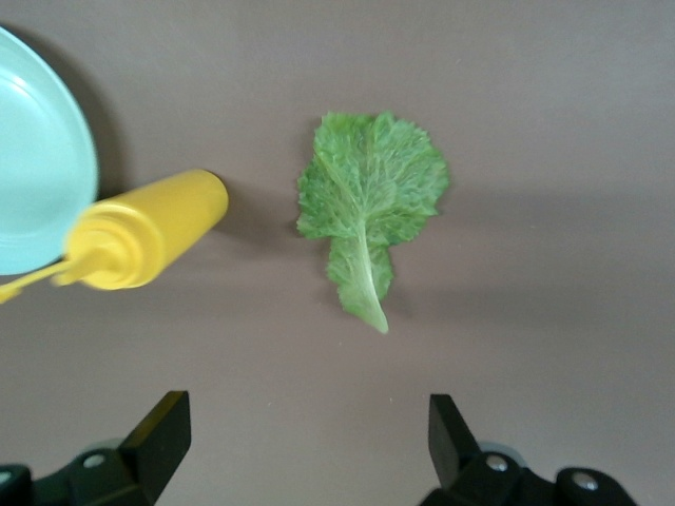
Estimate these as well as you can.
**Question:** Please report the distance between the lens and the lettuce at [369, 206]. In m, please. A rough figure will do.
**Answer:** about 0.32 m

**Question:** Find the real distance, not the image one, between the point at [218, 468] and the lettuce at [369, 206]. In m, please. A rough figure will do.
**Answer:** about 0.33 m

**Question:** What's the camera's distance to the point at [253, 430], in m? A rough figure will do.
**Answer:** about 0.42 m

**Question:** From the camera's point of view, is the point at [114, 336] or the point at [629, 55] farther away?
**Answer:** the point at [114, 336]

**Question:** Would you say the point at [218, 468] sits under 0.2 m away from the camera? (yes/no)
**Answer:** no

